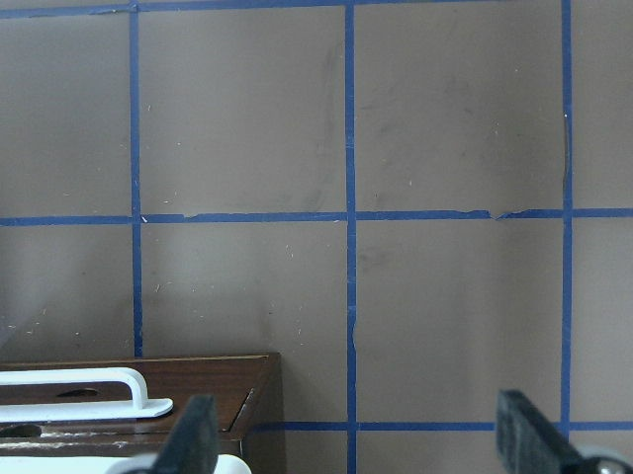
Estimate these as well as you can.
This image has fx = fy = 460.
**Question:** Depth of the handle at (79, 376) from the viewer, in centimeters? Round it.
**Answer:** 40cm.

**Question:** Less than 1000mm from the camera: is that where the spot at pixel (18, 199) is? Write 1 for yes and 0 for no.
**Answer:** 1

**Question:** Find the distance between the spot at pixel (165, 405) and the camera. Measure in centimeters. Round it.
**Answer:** 39cm.

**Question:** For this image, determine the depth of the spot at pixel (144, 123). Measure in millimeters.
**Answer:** 518mm.

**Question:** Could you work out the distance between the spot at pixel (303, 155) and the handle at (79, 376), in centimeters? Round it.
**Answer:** 31cm.

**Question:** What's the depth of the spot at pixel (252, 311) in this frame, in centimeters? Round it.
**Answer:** 52cm.

